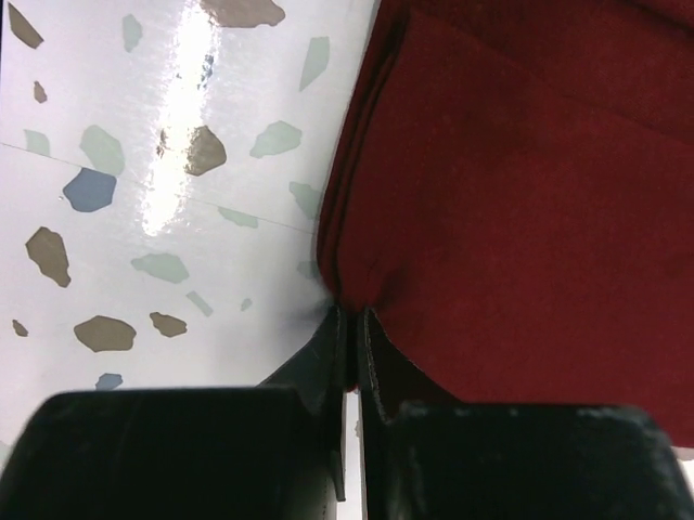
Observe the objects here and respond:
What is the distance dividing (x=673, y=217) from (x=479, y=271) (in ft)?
0.237

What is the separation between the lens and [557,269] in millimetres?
153

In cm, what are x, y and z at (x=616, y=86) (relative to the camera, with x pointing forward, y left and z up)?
(13.0, -8.1, 5.6)

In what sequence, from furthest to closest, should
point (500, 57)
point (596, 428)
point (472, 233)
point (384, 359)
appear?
point (472, 233)
point (500, 57)
point (384, 359)
point (596, 428)

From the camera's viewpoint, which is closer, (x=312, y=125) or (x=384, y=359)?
(x=384, y=359)

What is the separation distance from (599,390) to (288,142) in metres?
0.162

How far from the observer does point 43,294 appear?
5.28 inches

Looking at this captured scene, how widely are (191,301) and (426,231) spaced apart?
8.2 cm

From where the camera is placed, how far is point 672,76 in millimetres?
131

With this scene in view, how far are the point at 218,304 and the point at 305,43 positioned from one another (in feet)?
0.281

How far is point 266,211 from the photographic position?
0.440 ft

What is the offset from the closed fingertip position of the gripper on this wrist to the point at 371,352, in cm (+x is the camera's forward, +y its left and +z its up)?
(-4.7, -0.5, -0.3)

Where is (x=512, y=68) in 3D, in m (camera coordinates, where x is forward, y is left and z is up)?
(0.124, -0.046, 0.058)

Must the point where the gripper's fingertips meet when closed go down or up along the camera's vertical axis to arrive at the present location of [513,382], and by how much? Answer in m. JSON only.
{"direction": "down", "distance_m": 0.029}

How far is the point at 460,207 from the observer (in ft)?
0.457

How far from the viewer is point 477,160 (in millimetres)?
134

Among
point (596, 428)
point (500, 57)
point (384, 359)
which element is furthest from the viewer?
point (500, 57)

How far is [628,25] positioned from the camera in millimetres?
124

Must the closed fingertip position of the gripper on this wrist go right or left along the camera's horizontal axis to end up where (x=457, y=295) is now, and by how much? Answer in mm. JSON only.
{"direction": "right", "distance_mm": 37}

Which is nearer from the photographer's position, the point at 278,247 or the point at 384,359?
the point at 384,359

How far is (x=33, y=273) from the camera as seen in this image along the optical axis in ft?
0.430

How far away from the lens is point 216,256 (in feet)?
0.451

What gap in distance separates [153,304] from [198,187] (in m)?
0.043

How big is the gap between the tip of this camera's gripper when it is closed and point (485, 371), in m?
0.060

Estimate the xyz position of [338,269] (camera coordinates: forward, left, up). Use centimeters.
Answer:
(14.0, 0.6, -0.1)

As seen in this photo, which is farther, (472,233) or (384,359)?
(472,233)

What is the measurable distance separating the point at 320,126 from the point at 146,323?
0.286 ft
